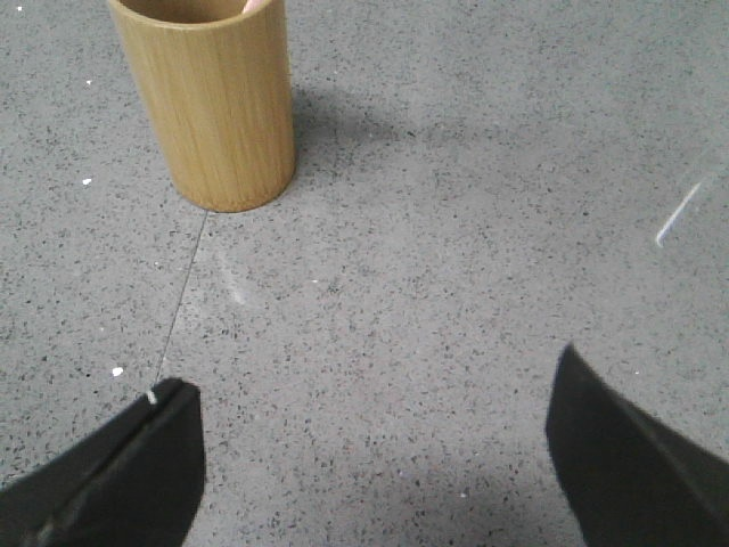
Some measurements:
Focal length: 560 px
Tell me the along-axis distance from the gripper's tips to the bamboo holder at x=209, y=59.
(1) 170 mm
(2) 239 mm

1

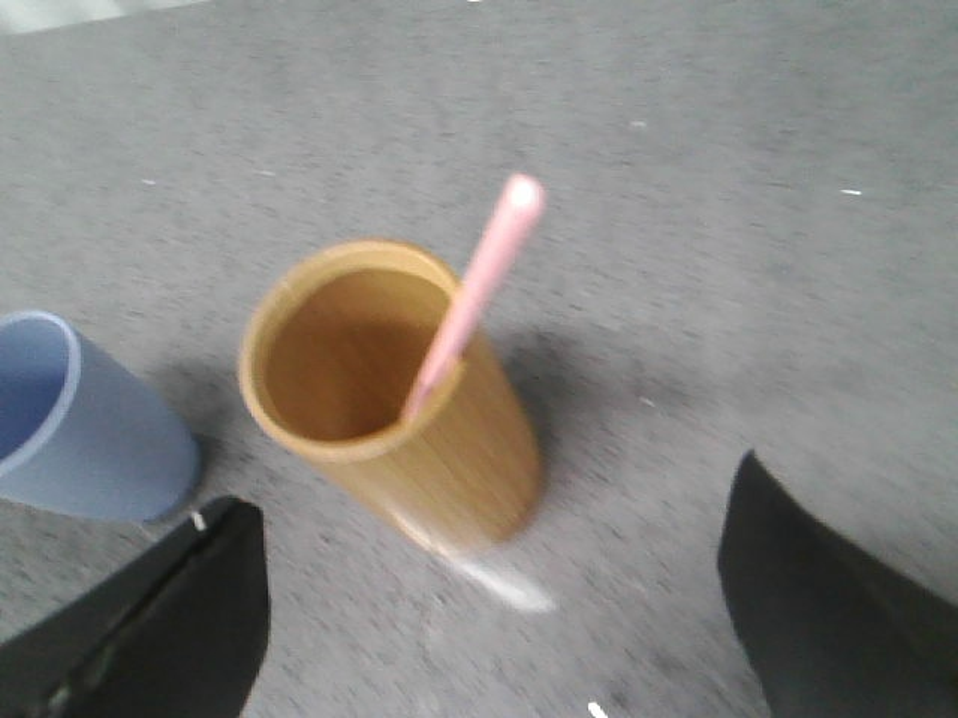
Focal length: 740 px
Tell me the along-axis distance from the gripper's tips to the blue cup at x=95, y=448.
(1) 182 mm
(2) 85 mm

1

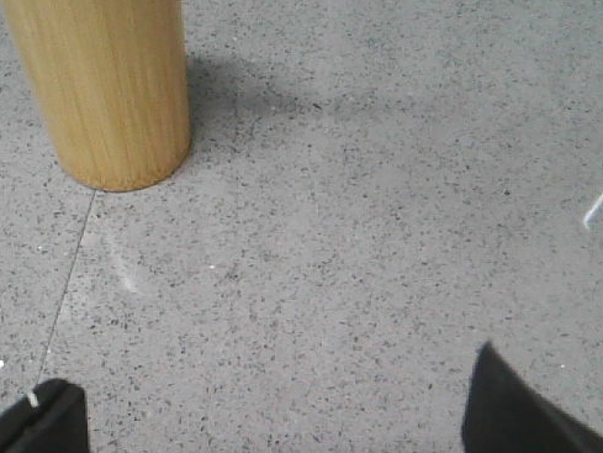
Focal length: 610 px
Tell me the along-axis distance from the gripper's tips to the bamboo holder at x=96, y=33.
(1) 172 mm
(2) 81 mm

1

